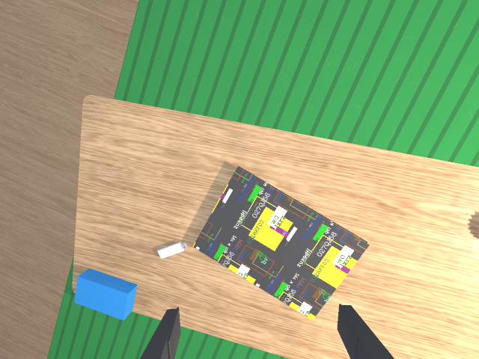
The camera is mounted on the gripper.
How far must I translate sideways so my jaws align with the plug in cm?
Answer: Left by 10.4 cm
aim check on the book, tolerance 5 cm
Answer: No
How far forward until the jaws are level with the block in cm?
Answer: Roughly 23.6 cm
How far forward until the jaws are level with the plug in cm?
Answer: Roughly 24.1 cm
